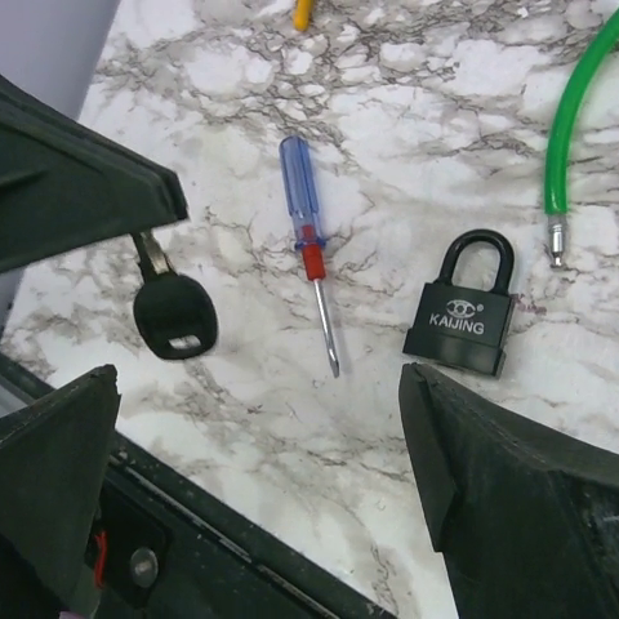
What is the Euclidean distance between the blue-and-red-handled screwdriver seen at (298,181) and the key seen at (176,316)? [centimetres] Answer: approximately 25.4 centimetres
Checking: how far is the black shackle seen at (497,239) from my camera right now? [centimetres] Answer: approximately 30.6 centimetres
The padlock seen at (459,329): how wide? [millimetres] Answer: approximately 52 millimetres
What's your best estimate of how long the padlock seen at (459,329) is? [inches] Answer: approximately 3.5 inches
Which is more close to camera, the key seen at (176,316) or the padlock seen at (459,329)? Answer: the key
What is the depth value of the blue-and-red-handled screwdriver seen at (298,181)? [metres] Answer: approximately 0.385 metres
